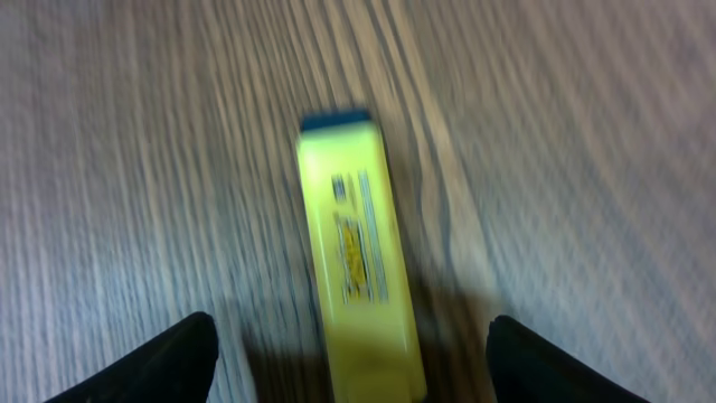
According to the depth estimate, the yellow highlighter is 10 cm from the camera.
